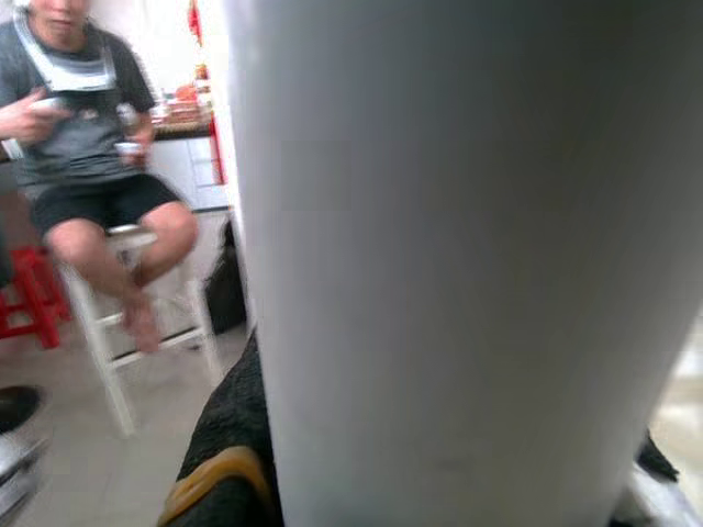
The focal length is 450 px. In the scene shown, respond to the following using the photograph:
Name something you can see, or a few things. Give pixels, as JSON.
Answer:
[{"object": "white stool", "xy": [90, 320]}]

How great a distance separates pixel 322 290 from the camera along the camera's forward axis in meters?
0.052

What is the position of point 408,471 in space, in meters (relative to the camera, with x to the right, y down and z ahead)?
(0.007, 0.027, 0.056)

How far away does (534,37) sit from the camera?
0.037 m

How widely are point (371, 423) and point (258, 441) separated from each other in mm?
19

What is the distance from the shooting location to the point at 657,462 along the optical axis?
6.4 centimetres

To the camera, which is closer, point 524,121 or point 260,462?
point 524,121

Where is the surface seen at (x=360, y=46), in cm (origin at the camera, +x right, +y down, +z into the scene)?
(0.1, -2.0, 4.1)

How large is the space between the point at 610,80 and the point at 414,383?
0.116 feet

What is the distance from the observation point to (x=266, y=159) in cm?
5.2

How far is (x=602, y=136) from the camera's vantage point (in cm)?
4.0

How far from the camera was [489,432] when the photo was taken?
0.171 feet

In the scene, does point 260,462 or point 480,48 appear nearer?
point 480,48

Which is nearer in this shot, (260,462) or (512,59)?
(512,59)

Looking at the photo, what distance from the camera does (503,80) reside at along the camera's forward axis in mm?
39

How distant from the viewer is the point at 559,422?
5.3 centimetres
